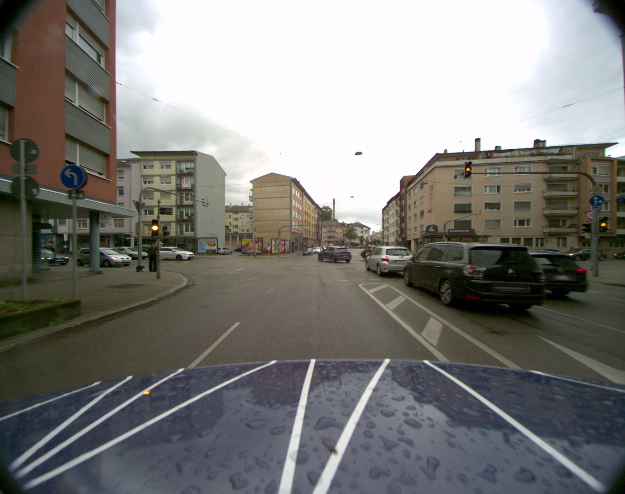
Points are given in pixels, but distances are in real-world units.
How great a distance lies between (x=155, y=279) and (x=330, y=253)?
13.6 meters

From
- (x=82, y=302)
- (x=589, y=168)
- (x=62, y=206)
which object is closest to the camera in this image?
(x=82, y=302)

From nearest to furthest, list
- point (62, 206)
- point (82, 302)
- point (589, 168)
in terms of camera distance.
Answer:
point (82, 302), point (62, 206), point (589, 168)

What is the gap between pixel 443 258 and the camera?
233 inches

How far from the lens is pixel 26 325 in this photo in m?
4.02

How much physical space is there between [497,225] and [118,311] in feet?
152

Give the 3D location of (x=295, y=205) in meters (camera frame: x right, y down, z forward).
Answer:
(-4.60, -11.14, 55.60)

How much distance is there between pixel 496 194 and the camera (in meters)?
35.6

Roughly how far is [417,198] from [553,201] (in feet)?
65.7

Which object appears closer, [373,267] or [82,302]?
[82,302]

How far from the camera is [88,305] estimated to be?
615cm

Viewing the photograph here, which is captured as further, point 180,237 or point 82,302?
point 180,237

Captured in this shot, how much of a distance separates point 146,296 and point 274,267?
32.1 ft

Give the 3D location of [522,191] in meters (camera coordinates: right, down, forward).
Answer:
(33.56, -9.29, 35.20)

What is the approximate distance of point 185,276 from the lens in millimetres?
12907

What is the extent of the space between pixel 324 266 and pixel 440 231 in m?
28.9

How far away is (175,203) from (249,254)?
16.1 meters

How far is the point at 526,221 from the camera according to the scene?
35144 mm

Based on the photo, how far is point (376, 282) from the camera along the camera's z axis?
9406 mm

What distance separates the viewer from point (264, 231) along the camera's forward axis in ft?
180

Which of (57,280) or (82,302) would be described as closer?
(82,302)

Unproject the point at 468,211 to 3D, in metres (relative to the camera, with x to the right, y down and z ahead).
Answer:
(25.64, -6.25, 36.32)

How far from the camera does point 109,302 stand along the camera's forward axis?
6732mm
